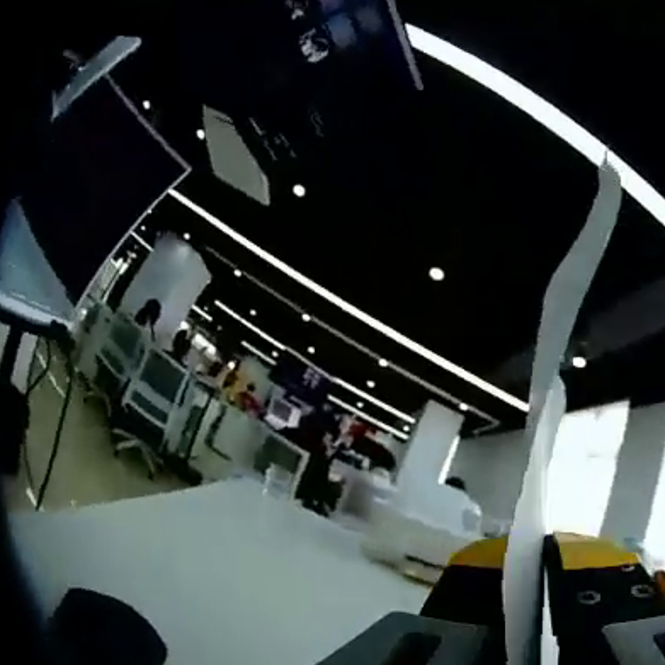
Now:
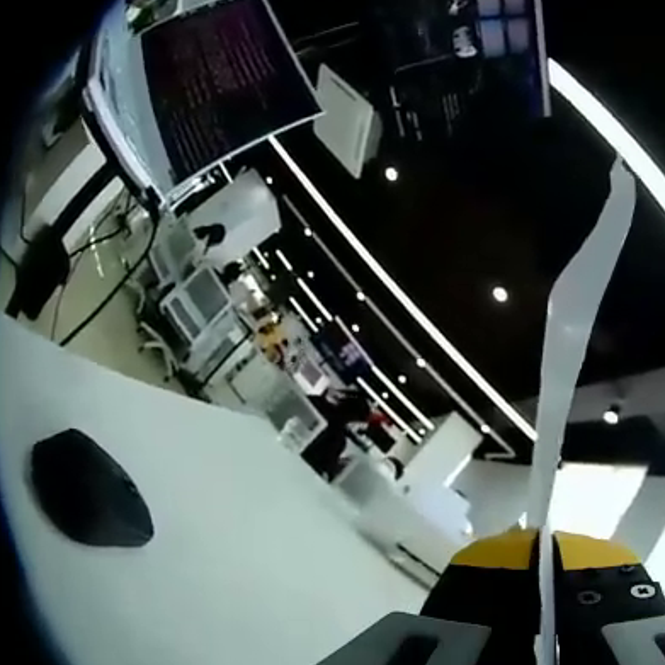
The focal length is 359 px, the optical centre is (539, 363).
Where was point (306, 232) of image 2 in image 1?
[237, 273]
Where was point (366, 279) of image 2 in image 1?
[306, 299]
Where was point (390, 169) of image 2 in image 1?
[296, 185]
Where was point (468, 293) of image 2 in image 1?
[408, 282]
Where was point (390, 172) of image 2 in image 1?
[297, 189]
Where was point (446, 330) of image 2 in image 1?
[397, 324]
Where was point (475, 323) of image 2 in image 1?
[422, 307]
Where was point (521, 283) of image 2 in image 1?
[453, 256]
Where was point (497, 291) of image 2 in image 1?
[433, 271]
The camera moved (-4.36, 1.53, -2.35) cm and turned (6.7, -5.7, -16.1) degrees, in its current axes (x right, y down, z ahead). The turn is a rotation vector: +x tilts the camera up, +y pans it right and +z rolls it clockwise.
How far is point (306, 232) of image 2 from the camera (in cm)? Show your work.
In image 1: (237, 273)
Lens distortion: too large to triangulate
Depth ≈ 495.5 cm
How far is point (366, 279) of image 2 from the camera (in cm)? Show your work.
In image 1: (306, 299)
Lens distortion: too large to triangulate
Depth ≈ 509.4 cm
